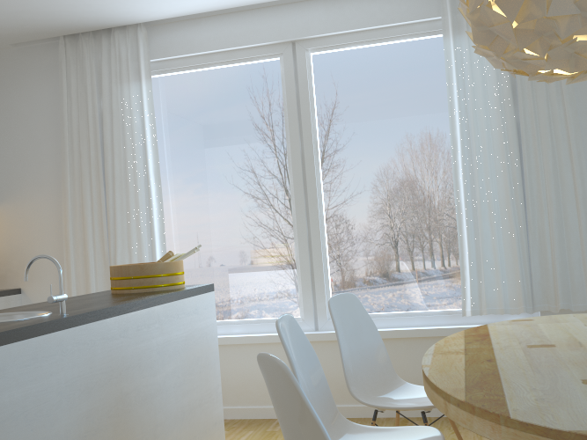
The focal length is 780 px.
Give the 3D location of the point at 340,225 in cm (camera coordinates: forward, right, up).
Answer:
(512, 30, -4)

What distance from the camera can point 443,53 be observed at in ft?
16.4

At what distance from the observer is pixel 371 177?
5.08 meters

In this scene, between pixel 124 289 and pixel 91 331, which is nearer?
pixel 91 331

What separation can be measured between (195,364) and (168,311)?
0.42 metres

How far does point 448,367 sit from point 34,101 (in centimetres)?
407

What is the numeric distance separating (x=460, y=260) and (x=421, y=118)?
932 millimetres

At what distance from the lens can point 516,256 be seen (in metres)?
4.67

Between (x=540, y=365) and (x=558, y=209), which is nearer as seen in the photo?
(x=540, y=365)

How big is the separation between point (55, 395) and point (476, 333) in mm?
1644

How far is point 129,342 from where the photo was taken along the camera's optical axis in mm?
3036

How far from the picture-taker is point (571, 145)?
4670 mm

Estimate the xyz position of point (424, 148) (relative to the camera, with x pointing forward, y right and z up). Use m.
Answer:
(5.01, 0.83, 0.46)

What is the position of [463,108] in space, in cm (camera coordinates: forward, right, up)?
(483, 103, 68)

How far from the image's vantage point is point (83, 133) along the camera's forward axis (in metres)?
5.34

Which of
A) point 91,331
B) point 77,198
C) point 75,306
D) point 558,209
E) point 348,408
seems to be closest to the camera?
point 91,331

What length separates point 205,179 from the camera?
532 cm

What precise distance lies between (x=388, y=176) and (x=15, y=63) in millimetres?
2812

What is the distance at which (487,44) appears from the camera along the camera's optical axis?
2543 millimetres

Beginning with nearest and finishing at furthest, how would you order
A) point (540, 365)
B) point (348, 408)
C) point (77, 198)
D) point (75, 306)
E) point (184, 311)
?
point (540, 365), point (75, 306), point (184, 311), point (348, 408), point (77, 198)

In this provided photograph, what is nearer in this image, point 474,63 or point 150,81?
point 474,63

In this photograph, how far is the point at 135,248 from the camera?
5217 mm

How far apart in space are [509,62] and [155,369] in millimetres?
1850
